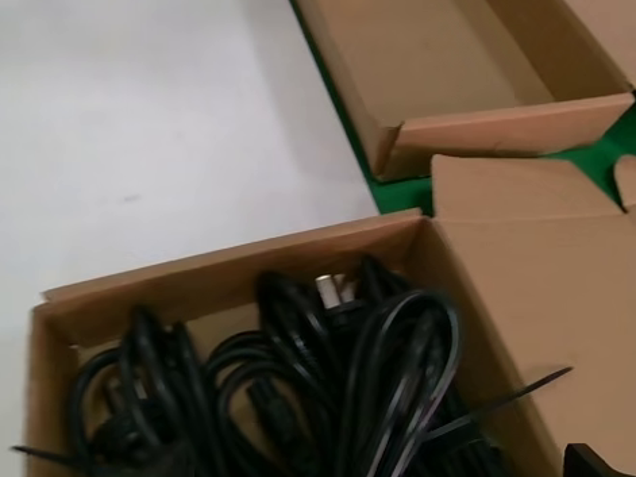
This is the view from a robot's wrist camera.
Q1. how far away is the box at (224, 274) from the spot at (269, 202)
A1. 8.7 centimetres.

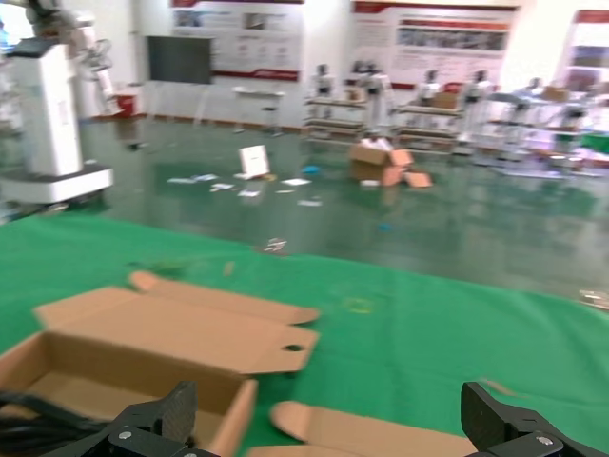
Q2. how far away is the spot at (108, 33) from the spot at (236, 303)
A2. 696.2 centimetres.

